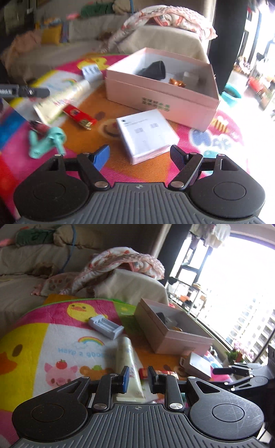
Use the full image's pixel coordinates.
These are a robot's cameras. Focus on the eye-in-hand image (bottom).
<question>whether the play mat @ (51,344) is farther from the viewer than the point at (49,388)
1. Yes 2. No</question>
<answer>1. Yes</answer>
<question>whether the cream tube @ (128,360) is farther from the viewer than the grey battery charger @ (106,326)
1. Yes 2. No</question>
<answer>2. No</answer>
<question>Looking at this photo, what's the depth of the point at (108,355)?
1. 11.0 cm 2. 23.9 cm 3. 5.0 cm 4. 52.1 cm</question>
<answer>2. 23.9 cm</answer>
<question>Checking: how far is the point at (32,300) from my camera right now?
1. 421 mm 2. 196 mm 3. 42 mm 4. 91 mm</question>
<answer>1. 421 mm</answer>
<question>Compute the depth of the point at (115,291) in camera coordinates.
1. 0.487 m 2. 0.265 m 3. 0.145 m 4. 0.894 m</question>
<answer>1. 0.487 m</answer>
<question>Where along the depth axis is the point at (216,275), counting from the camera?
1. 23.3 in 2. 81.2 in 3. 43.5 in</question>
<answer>2. 81.2 in</answer>
